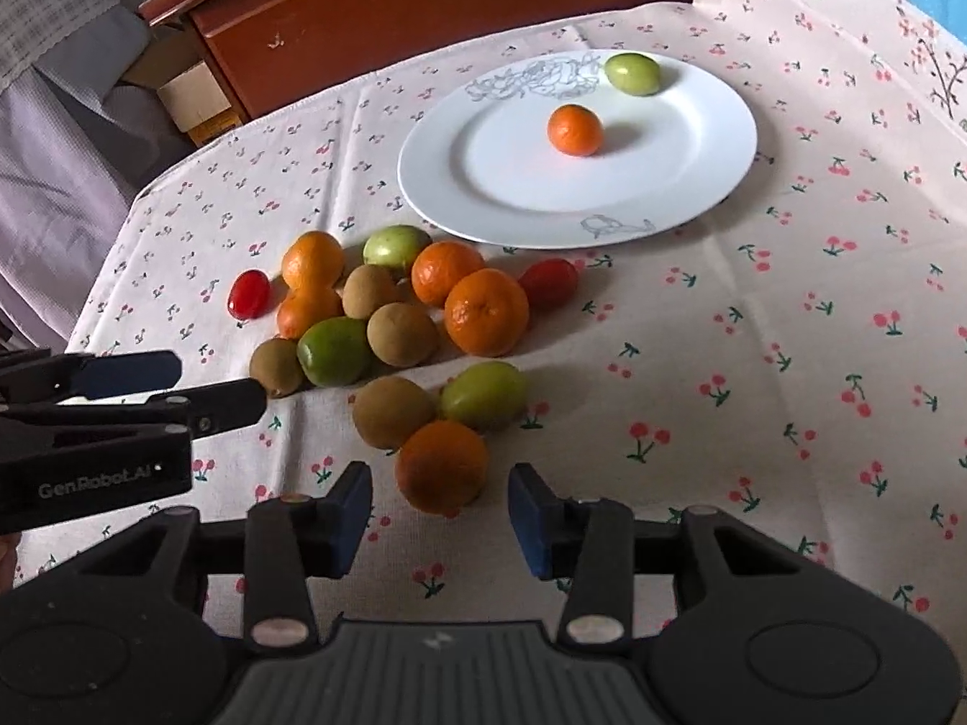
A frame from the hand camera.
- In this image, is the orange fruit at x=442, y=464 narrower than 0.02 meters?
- Nope
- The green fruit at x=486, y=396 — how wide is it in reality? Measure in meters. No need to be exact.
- 0.03 meters
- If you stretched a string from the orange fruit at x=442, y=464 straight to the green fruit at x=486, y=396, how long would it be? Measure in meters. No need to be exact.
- 0.03 meters
